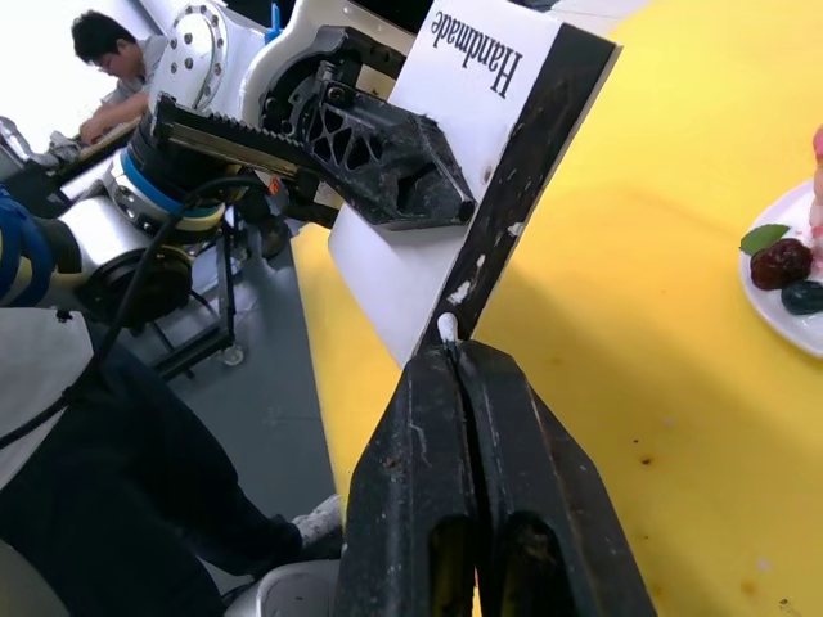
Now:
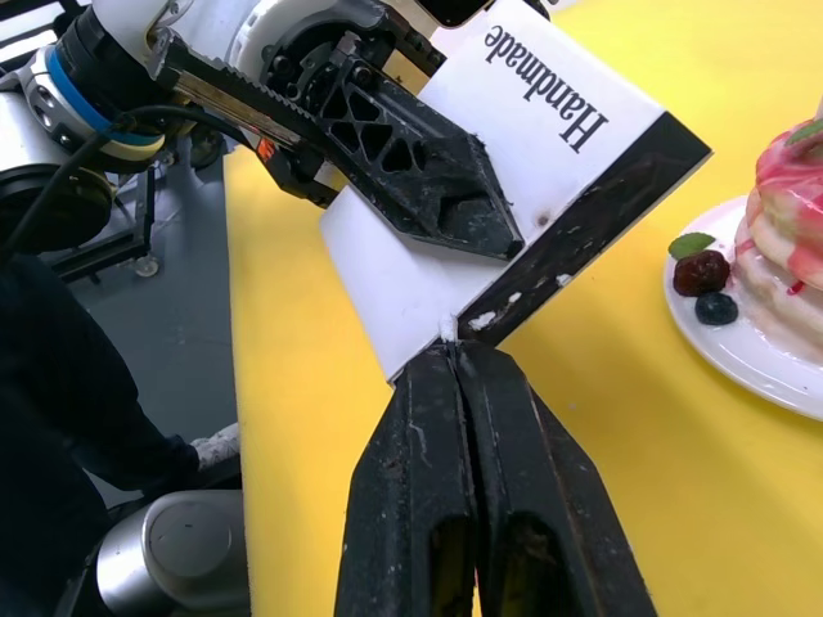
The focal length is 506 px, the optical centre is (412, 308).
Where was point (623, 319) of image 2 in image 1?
[704, 325]
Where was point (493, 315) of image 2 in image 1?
moved
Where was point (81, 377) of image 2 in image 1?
[187, 466]
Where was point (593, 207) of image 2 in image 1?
moved
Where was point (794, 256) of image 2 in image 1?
out of view
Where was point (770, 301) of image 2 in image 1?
out of view
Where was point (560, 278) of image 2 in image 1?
moved
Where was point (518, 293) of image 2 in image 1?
moved
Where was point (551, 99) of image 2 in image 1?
moved
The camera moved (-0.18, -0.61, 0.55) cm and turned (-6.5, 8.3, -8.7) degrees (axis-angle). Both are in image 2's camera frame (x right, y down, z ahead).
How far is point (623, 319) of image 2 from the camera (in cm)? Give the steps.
In image 1: (704, 325)
Lens distortion: small
Corrected for the turn = (704, 325) rotated by (6.5, -8.3, 8.7) degrees = (612, 304)
Shift in y = 304 - 319 = -15 px
Pixels from centre = 304 - 308 = -4 px
Depth = (focal length * move down - pixels from centre * move ahead) / shift = (506 * (-0.61) - (-4) * 0.55) / (-15) = (-308.66 - (-2.2)) / (-15) = -306.46 / (-15) = 20.4 cm
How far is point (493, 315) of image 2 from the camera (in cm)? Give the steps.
In image 1: it moved, so can't triangulate
Depth ~ 10.2 cm
